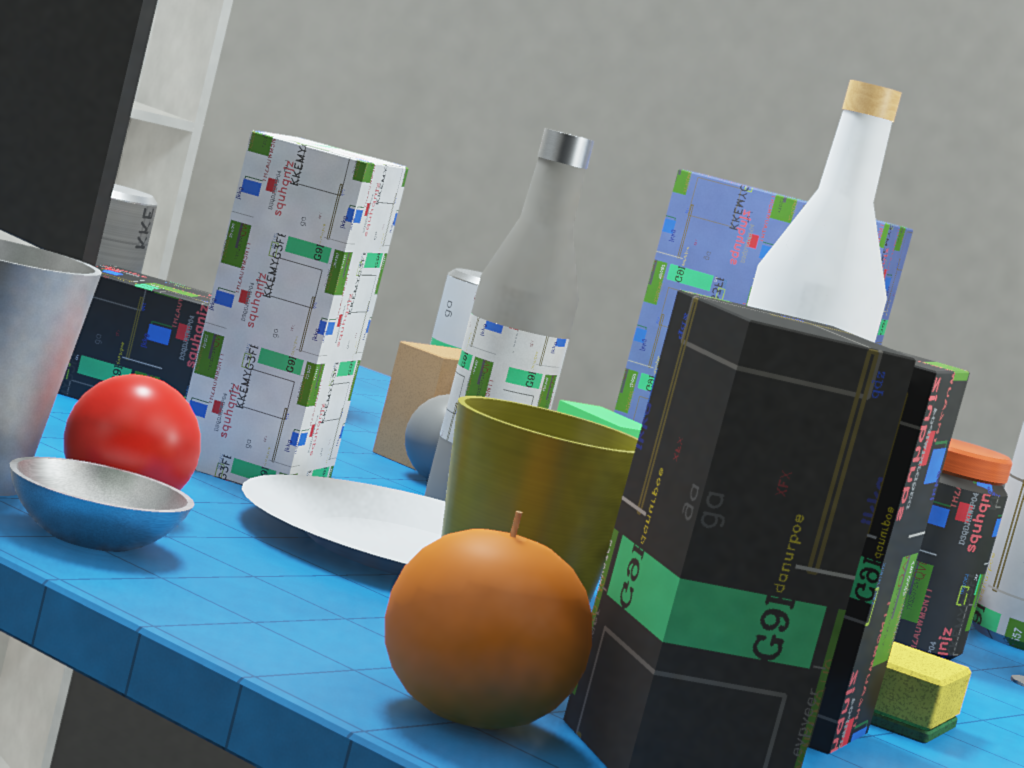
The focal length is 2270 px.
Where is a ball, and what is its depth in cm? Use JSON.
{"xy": [135, 429], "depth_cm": 108.4}
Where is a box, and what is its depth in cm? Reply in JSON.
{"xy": [291, 307], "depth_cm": 124.1}
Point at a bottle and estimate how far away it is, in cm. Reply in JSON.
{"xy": [523, 299], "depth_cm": 131.3}
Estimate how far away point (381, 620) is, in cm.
103.0
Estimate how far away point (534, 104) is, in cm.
447.9
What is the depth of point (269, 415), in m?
1.25
